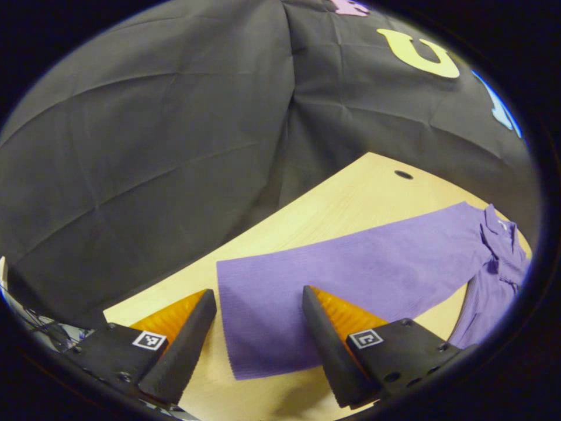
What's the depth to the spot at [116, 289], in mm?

I'd estimate 444 millimeters.

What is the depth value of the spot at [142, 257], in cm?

Roughly 51.1 centimeters.

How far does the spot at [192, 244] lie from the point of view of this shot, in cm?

The camera is 66.0 centimeters from the spot at [192, 244].

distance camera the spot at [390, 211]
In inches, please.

I'd estimate 9.7 inches.

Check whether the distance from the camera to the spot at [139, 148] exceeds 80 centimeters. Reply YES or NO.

NO

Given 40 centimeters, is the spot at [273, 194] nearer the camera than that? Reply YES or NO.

NO

